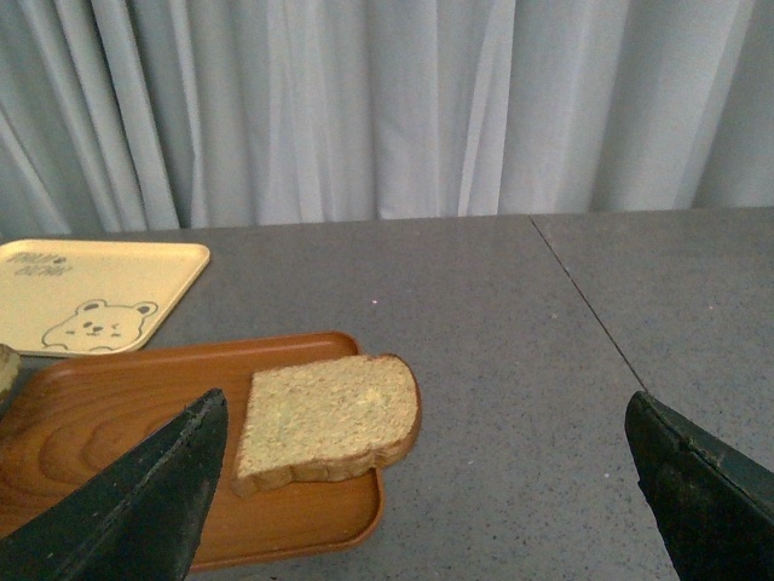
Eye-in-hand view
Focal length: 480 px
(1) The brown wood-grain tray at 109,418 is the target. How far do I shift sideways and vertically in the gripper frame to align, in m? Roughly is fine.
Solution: It's 0.24 metres left and 0.22 metres down in the gripper's frame.
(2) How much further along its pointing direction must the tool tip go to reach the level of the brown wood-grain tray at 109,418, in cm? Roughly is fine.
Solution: 22 centimetres.
